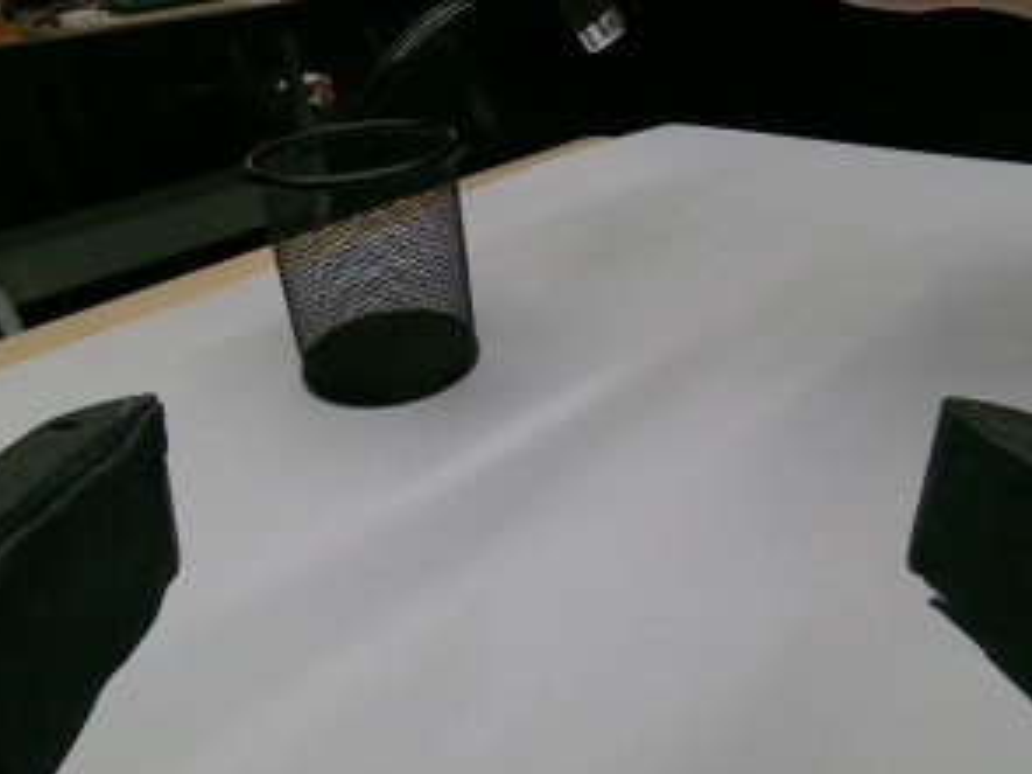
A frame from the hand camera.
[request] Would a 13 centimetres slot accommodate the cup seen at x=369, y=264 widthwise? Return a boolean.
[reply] true
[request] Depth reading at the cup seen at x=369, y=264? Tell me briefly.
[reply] About 29.5 centimetres from the camera.
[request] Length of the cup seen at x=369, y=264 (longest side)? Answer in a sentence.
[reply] That's around 12.0 centimetres.
